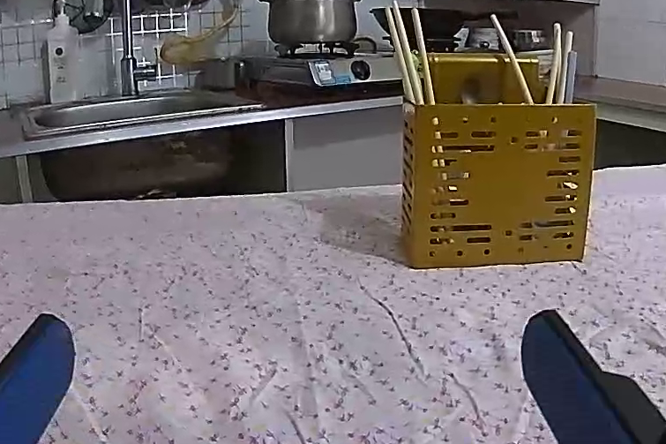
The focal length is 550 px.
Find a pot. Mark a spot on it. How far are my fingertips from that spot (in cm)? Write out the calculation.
Where the fingertips would meet: at (292, 308), depth ≈ 13.1 cm
Pot: at (311, 11), depth ≈ 140.9 cm
Ahead = object depth − fingertip depth = 140.9 − 13.1 = 127.8 cm
Right of the fingertips ≈ 4.8 cm
Down from the fingertips ≈ -44.5 cm
Total distance = √(ahead² + right² + down²) = √(127.8² + 4.8² + (-44.5)²) = 135.4 cm
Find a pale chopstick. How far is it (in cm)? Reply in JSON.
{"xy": [517, 59], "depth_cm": 45.5}
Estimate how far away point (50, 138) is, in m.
0.947
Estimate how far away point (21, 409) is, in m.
0.083
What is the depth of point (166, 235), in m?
0.492
